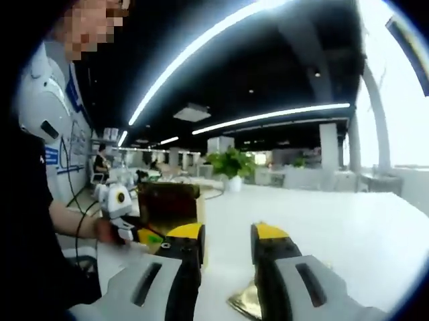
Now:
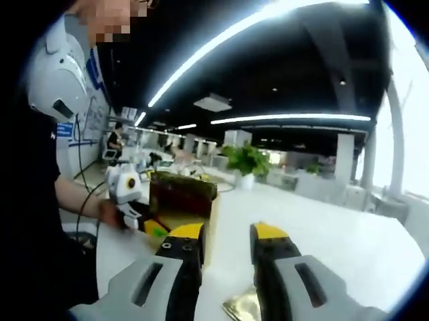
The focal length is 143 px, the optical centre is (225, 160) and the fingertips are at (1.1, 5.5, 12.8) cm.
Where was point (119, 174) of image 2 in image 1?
[108, 191]
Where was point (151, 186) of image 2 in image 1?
[139, 197]
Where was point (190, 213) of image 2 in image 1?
[180, 217]
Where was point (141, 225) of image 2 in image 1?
[136, 235]
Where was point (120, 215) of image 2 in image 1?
[115, 229]
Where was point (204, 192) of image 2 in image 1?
[189, 193]
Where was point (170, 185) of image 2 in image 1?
[156, 191]
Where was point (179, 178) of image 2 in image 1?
[165, 184]
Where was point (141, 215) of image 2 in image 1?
[134, 225]
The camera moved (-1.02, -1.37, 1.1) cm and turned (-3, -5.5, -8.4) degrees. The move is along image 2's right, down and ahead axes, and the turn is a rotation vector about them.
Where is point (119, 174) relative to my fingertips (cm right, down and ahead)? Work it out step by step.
Match in image 1: (108, 191)
Lens distortion: too large to triangulate
Estimated depth: about 24.0 cm
Right of the camera: about -22.5 cm
Down from the camera: about 3.0 cm
From the fingertips = (right, down, depth) - fingertips = (-22.5, 3.0, 24.0) - (1.1, 5.5, 12.8) = (-23.6, -2.5, 11.2) cm
Between the fingers? no
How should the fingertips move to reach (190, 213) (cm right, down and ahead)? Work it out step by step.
Match in image 1: (180, 217)
Lens distortion: too large to triangulate
Estimated depth: about 20.5 cm
Right of the camera: about -5.5 cm
Down from the camera: about 8.2 cm
From the fingertips = (right, down, depth) - fingertips = (-5.5, 8.2, 20.5) - (1.1, 5.5, 12.8) = (-6.6, 2.7, 7.7) cm
Between the fingers? no
